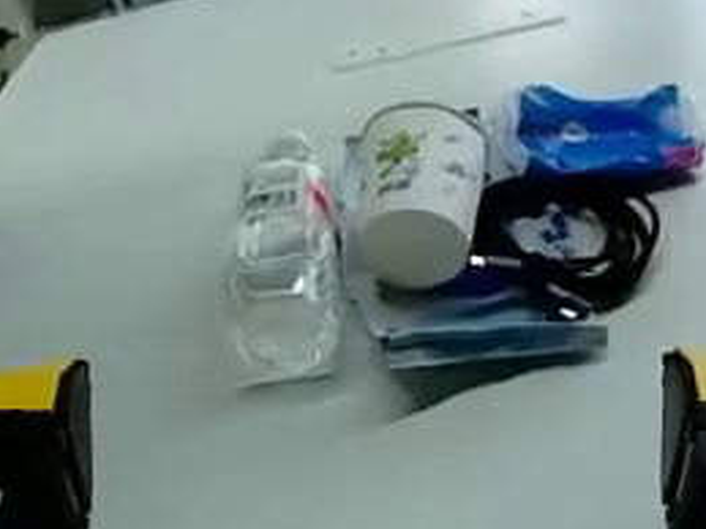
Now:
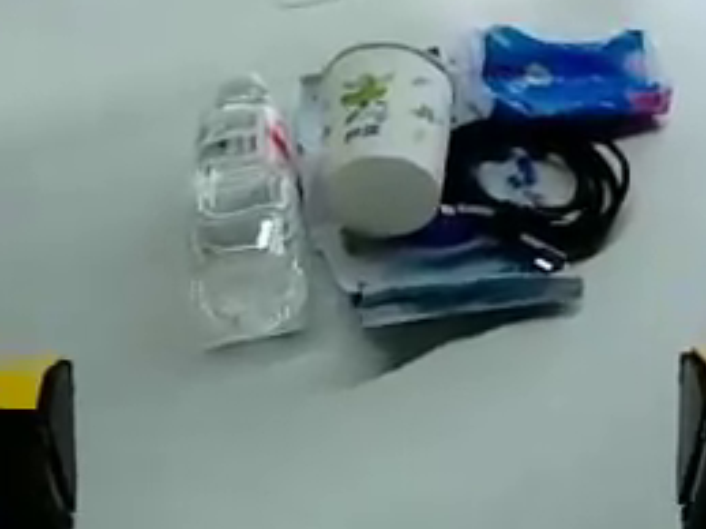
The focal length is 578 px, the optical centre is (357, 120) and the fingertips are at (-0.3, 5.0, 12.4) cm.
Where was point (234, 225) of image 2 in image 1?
[272, 272]
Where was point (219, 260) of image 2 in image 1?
[256, 305]
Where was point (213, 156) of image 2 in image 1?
[255, 208]
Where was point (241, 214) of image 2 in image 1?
[279, 261]
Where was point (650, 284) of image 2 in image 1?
[676, 333]
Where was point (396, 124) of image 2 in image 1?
[427, 179]
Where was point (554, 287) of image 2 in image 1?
[579, 335]
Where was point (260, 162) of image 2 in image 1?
[298, 214]
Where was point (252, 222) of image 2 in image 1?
[289, 270]
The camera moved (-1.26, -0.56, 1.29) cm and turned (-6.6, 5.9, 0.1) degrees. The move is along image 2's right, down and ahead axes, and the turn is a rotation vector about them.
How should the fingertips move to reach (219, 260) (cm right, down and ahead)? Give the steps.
In image 1: (256, 305)
Lens distortion: too large to triangulate
Depth ≈ 24.4 cm
Right of the camera ≈ -6.1 cm
Down from the camera ≈ 6.1 cm
From the fingertips = (right, down, depth) − fingertips = (-6.1, 6.1, 24.4) − (-0.3, 5.0, 12.4) = (-5.8, 1.1, 12.0) cm
Between the fingers? no
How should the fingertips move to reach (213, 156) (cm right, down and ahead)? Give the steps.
In image 1: (255, 208)
Lens distortion: small
Without the rotation = (255, 208) rotated by (6.6, -5.9, -0.1) degrees = (194, 142)
Parallax in x = 194 − 213 = -19 px
Pixels from centre = 194 − 357 = -163 px
Depth = (focal length × move right − pixels from centre × move ahead) / parallax = (578 × (-1.26) − (-163) × 1.29) / (-19) = (-728.28 − (-210.27)) / (-19) = -518.01 / (-19) = 27.3 cm
Right of the camera = (x − centre x) × depth / focal length = (213 − 357) × 27.3 / 578 = -6.8 cm
Down from the camera = (y − centre y) × depth / focal length = (156 − 120) × 27.3 / 578 = 1.7 cm
From the fingertips = (right, down, depth) − fingertips = (-6.8, 1.7, 27.3) − (-0.3, 5.0, 12.4) = (-6.5, -3.3, 14.9) cm
Between the fingers? no
